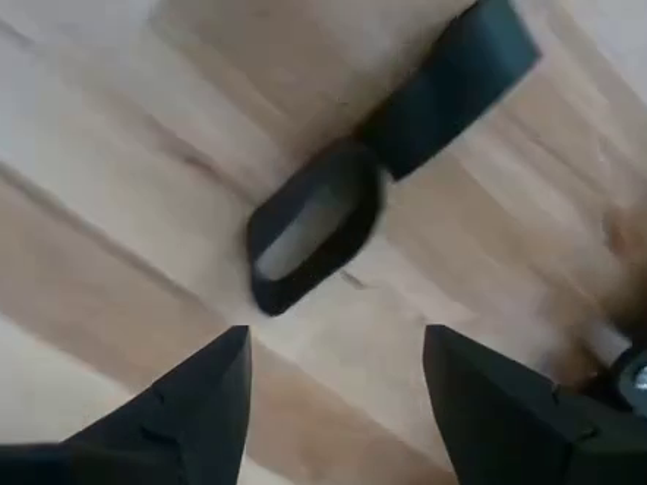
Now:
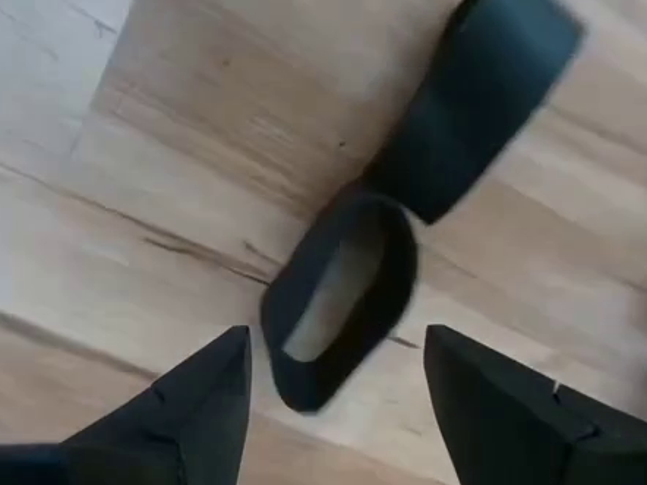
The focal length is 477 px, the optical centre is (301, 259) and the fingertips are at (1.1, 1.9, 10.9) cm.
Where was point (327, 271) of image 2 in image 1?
[305, 206]
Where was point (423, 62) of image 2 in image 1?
[420, 52]
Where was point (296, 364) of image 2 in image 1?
[266, 280]
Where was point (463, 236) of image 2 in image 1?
[416, 199]
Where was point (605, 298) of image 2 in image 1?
[519, 280]
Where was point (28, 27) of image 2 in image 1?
out of view
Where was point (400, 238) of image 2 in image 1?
[371, 194]
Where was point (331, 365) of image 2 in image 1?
[292, 284]
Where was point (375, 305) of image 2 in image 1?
[335, 243]
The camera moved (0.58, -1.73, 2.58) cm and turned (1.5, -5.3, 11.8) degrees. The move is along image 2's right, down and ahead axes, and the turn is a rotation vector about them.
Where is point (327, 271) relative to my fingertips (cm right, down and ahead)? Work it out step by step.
In image 1: (305, 206)
Lens distortion: small
With the camera's turn undone = (305, 206) rotated by (-1.5, 5.3, -11.8) degrees = (339, 214)
Shift in y = 214 - 271 = -57 px
Pixels from centre = 214 - 259 = -45 px
Depth = (focal length * move down - pixels from centre * move ahead) / shift = (477 * (-1.73) - (-45) * 2.58) / (-57) = (-825.21 - (-116.1)) / (-57) = -709.11 / (-57) = 12.4 cm
Right of the camera = (x - centre x) * depth / focal length = (327 - 301) * 12.4 / 477 = 0.7 cm
Down from the camera = (y - centre y) * depth / focal length = (271 - 259) * 12.4 / 477 = 0.3 cm
From the fingertips = (right, down, depth) - fingertips = (0.7, 0.3, 12.4) - (1.1, 1.9, 10.9) = (-0.4, -1.6, 1.5) cm
If I closed now, would that point be between the fingertips? no
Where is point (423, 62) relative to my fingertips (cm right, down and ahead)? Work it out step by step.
In image 1: (420, 52)
Lens distortion: small
With the camera's turn undone = (420, 52) rotated by (-1.5, 5.3, -11.8) degrees = (421, 37)
Shift in y = 37 - 62 = -25 px
Pixels from centre = 37 - 259 = -222 px
Depth = (focal length * move down - pixels from centre * move ahead) / shift = (477 * (-1.73) - (-222) * 2.58) / (-25) = (-825.21 - (-572.76)) / (-25) = -252.45 / (-25) = 10.1 cm
Right of the camera = (x - centre x) * depth / focal length = (423 - 301) * 10.1 / 477 = 2.6 cm
Down from the camera = (y - centre y) * depth / focal length = (62 - 259) * 10.1 / 477 = -4.2 cm
From the fingertips = (right, down, depth) - fingertips = (2.6, -4.2, 10.1) - (1.1, 1.9, 10.9) = (1.5, -6.1, -0.8) cm
If I closed now, would that point be between the fingertips? no
